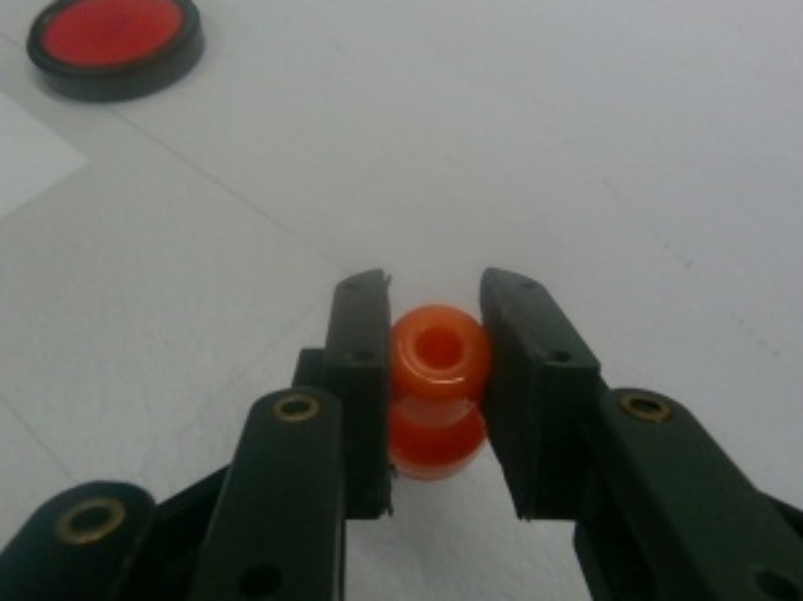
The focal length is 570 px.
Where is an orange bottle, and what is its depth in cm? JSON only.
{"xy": [442, 345], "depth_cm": 9.3}
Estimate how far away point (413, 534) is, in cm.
13.6
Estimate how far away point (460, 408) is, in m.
0.093
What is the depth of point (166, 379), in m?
0.159
